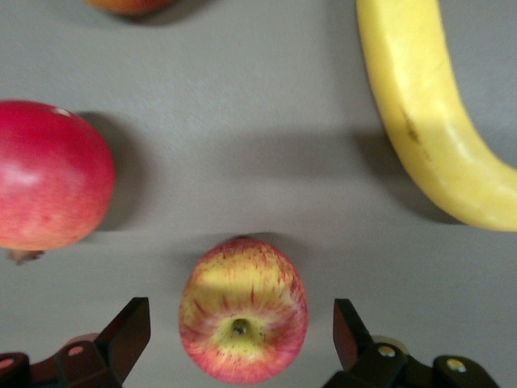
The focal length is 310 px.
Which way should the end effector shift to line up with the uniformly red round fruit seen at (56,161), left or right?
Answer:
Left.
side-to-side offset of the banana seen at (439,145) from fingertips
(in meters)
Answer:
Right: 0.104 meters.
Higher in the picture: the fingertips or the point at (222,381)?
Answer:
The fingertips.
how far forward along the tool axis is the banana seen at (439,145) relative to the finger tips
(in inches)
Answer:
Approx. 0.3 inches.
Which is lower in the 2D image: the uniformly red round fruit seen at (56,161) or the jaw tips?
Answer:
The jaw tips.
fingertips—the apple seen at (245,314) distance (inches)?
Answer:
Approx. 0.3 inches.
